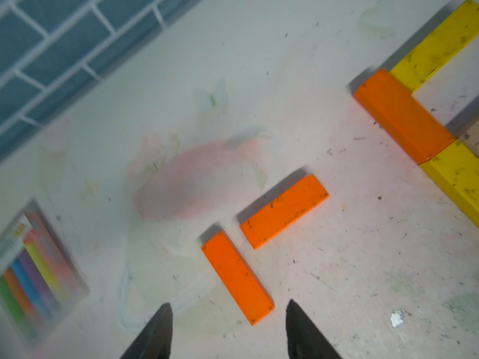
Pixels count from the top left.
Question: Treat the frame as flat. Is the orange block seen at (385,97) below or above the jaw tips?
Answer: above

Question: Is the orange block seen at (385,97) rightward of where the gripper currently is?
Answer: yes

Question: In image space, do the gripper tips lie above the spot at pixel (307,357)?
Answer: yes

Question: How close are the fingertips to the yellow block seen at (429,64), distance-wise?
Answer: 26.0 centimeters

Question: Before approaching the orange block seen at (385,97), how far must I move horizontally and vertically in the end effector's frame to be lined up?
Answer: right by 14.7 centimeters, up by 7.6 centimeters

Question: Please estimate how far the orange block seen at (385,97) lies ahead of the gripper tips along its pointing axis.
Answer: 14.3 centimeters

